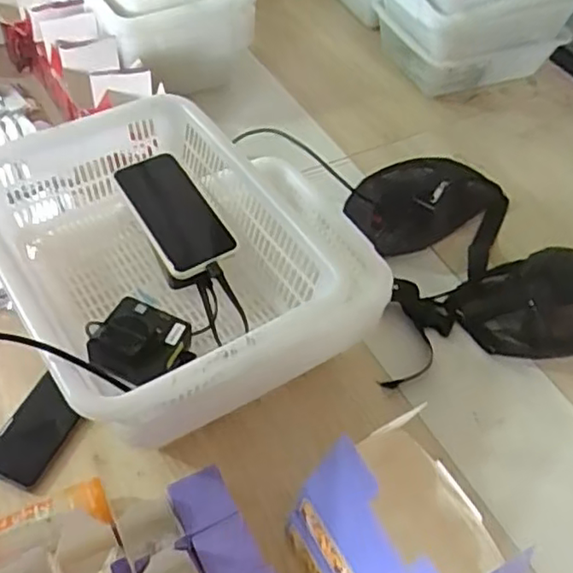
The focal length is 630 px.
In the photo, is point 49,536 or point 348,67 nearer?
point 49,536

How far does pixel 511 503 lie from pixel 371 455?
0.24 m

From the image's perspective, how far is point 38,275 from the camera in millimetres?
671

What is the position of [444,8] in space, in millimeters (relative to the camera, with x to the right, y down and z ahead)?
(294, -516, 1181)

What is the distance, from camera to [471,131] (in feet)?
4.22

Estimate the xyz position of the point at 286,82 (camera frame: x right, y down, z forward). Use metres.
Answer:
(0.000, -0.449, 1.393)

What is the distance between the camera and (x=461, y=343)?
90.5cm

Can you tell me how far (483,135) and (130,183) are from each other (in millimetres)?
809

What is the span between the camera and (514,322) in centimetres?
91.0

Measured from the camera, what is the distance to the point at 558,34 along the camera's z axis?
1.29m

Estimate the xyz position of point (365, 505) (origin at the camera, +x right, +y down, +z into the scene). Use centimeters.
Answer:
(7.0, 19.5, 56.7)

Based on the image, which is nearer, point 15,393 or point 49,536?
point 49,536

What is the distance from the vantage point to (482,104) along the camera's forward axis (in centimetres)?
133.2

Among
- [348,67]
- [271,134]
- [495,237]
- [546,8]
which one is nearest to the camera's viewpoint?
[271,134]

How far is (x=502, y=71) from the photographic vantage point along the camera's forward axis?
1.32m

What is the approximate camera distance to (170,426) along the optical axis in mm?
647

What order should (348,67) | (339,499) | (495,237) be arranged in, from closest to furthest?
(339,499) < (495,237) < (348,67)

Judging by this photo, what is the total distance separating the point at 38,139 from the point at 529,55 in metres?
1.03

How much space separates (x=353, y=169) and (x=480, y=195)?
21.9 cm

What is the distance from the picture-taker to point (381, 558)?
1.835 ft

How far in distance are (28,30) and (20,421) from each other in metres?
0.73

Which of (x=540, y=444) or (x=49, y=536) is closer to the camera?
(x=49, y=536)

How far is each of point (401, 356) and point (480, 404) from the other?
0.393 feet
